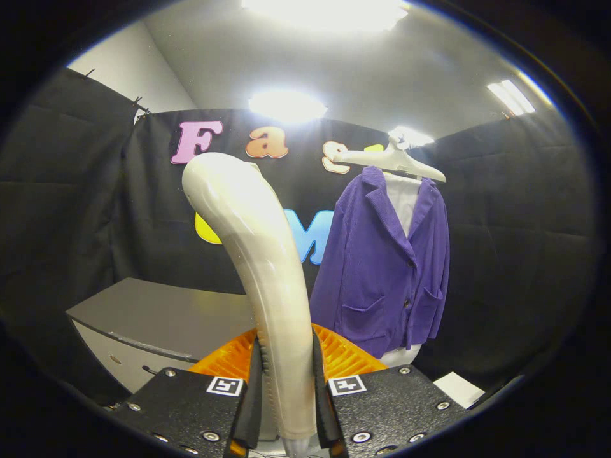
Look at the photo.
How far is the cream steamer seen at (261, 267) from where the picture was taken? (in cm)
about 10.3 centimetres
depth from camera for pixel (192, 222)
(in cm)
about 88.1 centimetres
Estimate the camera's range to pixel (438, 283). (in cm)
about 41.2 centimetres
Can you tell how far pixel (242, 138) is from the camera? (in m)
about 0.948 metres
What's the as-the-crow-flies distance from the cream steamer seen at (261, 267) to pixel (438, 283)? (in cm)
about 47.7 centimetres
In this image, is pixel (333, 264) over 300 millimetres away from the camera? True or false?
true
